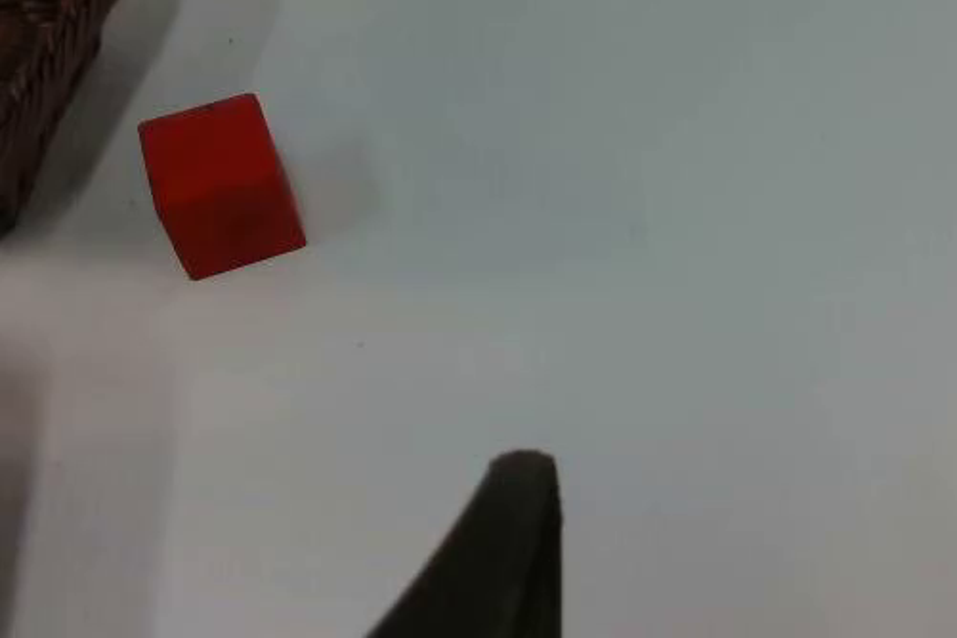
the red cube located at <222, 186> breadth: 49 mm
depth of the red cube located at <222, 186>: 456 mm
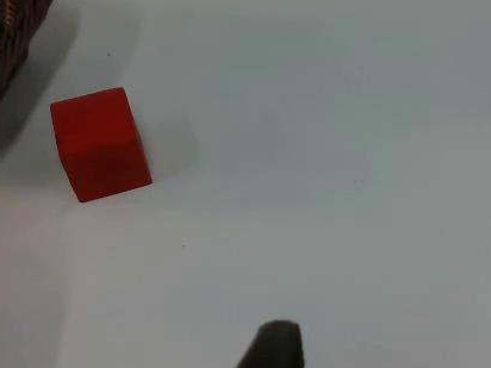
depth of the red cube located at <100, 143>: 455 mm
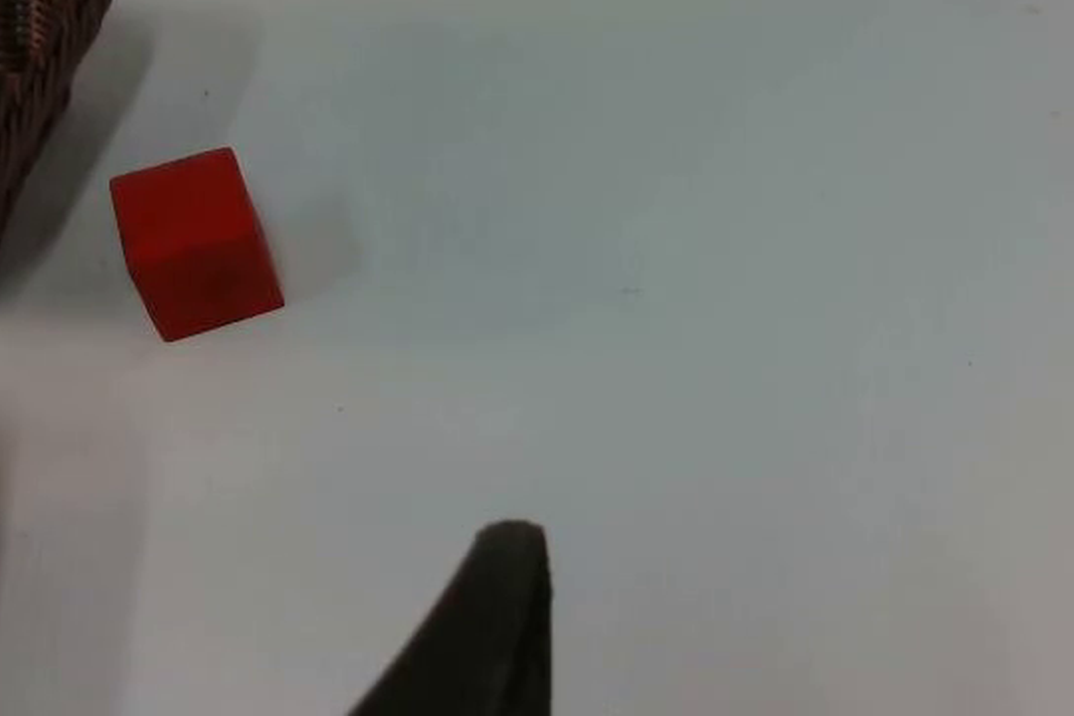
depth of the red cube located at <197, 245>: 455 mm
